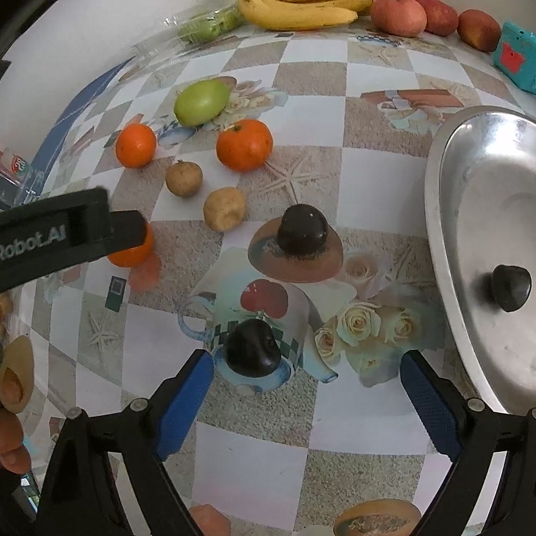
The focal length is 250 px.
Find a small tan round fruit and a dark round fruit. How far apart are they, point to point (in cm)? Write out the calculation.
Small tan round fruit: pixel (224, 209), depth ≈ 12.9 cm
Dark round fruit: pixel (252, 352), depth ≈ 11.0 cm
Gap across the image ≈ 7.5 cm
Depth gap = 12.9 - 11.0 = 1.9 cm
Distance = sqrt(gap across the image^2 + depth gap^2) = sqrt(7.5^2 + 1.9^2) = 7.7 cm
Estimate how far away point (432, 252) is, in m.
0.099
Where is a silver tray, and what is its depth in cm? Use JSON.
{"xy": [508, 196], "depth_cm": 13.1}
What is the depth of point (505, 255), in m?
0.125
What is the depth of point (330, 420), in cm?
11.8
